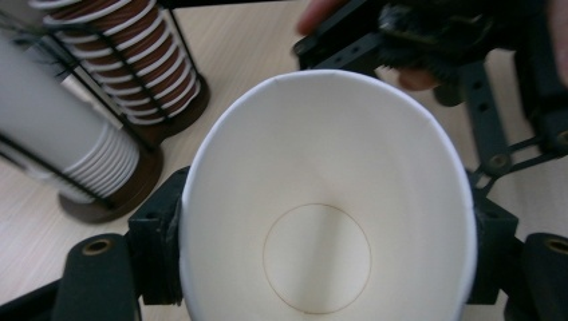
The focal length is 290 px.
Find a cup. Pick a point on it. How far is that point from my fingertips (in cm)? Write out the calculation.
Where the fingertips would meet: pixel (308, 180), depth ~ 11.4 cm
Cup: pixel (328, 201), depth ~ 12.6 cm
Ahead = object depth - fingertip depth = 12.6 - 11.4 = 1.2 cm
Right of the fingertips ~ 1.0 cm
Down from the fingertips ~ 1.0 cm
Straight-line distance = sqrt(ahead**2 + right**2 + down**2) = sqrt(1.2**2 + 1.0**2 + 1.0**2) = 1.9 cm
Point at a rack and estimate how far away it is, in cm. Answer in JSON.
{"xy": [135, 181], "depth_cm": 27.2}
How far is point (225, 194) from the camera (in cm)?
8.7
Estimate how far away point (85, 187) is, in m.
0.233
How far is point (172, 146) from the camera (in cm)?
30.6
